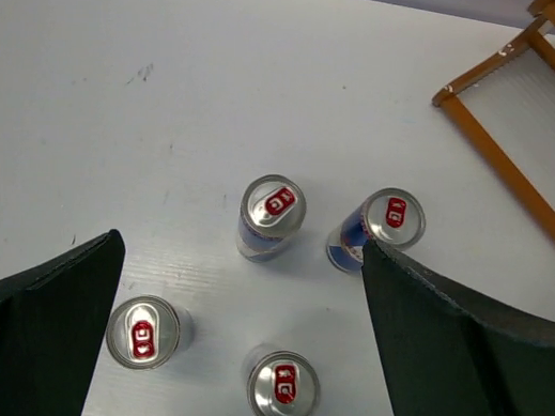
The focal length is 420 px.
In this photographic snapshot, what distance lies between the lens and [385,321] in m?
0.125

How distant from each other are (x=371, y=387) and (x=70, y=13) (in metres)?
0.562

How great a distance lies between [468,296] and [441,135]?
467 mm

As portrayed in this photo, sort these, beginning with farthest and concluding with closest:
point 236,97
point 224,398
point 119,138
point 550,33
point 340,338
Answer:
point 550,33, point 236,97, point 119,138, point 340,338, point 224,398

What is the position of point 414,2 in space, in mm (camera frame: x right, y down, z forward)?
(187, -281, 571)

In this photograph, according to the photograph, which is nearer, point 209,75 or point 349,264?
point 349,264

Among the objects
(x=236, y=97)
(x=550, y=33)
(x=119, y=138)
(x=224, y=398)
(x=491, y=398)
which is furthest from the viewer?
(x=550, y=33)

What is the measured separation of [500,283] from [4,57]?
635mm

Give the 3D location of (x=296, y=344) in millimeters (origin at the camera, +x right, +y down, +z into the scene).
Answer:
(19, 140, 432)

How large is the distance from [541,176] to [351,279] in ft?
0.901

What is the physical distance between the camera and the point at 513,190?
49.4cm

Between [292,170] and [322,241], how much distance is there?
0.288ft

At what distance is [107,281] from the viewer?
134 mm

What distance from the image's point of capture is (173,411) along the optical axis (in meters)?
0.401

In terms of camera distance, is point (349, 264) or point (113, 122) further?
point (113, 122)

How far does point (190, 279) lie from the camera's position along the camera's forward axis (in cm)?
43.6

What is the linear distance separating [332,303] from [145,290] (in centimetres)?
19.5

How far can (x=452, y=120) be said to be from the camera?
1.732 feet

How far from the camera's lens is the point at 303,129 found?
1.641 ft

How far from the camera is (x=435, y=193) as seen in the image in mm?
497

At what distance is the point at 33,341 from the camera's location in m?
0.090

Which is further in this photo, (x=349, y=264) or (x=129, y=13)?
(x=129, y=13)

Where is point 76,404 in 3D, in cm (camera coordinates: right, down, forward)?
(-5.5, 5.4, 11.3)
